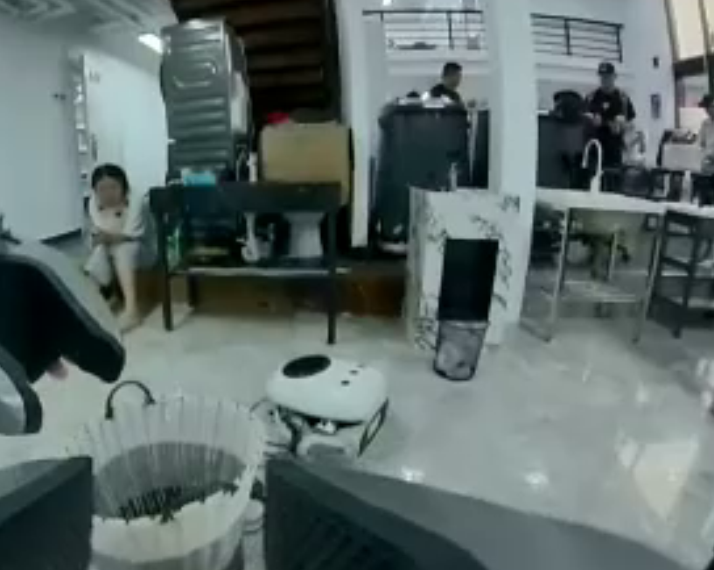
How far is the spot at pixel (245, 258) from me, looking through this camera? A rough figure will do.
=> About 2.4 m
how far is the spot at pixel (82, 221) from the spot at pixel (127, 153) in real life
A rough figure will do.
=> About 1.2 m
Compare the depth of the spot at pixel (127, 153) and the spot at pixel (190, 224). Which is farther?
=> The spot at pixel (127, 153)
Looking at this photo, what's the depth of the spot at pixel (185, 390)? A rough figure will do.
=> About 1.6 m
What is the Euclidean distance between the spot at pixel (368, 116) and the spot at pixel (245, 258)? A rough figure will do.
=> About 1.2 m
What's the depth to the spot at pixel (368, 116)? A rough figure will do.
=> About 2.6 m
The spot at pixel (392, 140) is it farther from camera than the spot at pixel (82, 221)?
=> No
